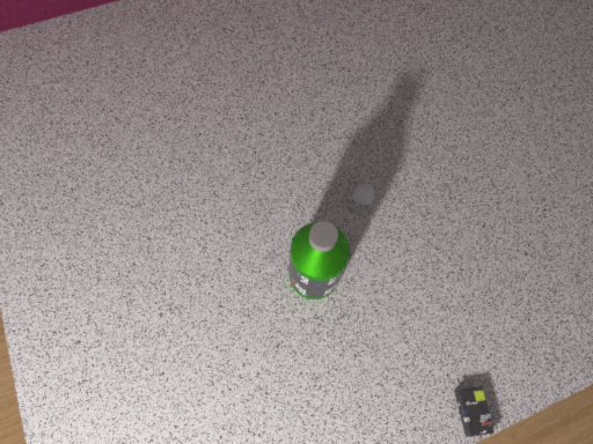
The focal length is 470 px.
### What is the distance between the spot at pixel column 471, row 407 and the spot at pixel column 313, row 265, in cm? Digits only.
26.4

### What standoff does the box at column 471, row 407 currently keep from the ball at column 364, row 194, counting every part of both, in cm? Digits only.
26.6

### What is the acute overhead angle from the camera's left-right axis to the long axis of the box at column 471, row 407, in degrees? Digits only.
82

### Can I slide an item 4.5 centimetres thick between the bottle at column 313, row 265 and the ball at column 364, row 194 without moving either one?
Yes.

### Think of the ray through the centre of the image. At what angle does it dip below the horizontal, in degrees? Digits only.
67

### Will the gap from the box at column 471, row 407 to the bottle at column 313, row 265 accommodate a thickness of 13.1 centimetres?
Yes.

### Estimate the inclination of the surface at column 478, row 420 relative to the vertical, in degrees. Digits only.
90

